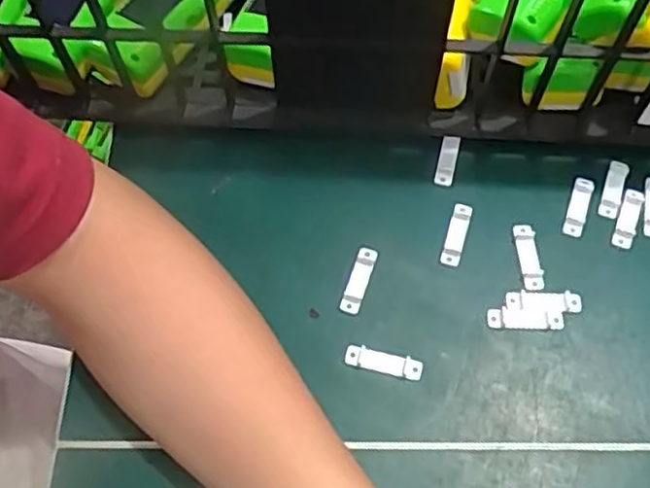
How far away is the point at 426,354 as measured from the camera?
33.3 centimetres

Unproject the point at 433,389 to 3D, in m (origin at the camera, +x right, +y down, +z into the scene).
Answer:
(0.052, 0.070, 0.327)

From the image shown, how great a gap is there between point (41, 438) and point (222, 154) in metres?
0.22

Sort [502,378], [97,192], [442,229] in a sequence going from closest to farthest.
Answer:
[97,192]
[502,378]
[442,229]

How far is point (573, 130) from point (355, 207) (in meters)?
0.13

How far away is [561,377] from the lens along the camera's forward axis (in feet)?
1.08

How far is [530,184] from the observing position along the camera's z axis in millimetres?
379

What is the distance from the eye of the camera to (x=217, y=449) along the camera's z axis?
270 millimetres

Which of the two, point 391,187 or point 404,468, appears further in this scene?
point 391,187

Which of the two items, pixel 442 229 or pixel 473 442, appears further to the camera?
pixel 442 229

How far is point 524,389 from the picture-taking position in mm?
326

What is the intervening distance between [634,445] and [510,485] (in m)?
0.06

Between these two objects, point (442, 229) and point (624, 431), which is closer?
point (624, 431)

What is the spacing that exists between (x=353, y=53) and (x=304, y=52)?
0.082 feet

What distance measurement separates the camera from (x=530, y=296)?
1.128 ft

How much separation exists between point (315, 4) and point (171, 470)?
22.5 cm

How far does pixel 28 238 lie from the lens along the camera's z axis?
0.896ft

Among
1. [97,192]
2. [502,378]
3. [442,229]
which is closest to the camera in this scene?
[97,192]

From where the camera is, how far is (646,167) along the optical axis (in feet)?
1.25

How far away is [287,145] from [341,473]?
191mm

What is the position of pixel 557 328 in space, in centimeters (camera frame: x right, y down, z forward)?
(11.6, 4.2, 33.9)

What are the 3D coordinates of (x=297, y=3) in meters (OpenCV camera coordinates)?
(-0.013, -0.112, 0.316)

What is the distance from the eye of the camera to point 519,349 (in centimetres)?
33.6
